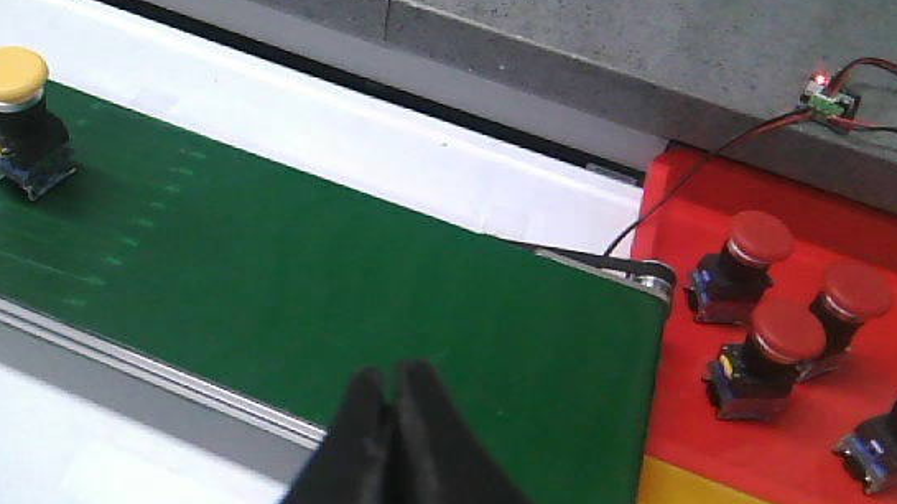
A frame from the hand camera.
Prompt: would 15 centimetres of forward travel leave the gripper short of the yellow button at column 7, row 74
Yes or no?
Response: Yes

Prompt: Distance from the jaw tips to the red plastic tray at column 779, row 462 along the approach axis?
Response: About 28.9 centimetres, forward only.

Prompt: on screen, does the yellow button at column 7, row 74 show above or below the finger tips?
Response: The yellow button at column 7, row 74 appears above the finger tips in the image.

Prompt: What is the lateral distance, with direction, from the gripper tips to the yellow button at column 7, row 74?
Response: Roughly 18.6 centimetres left.

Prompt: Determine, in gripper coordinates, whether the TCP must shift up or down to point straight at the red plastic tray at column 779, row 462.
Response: Go down.

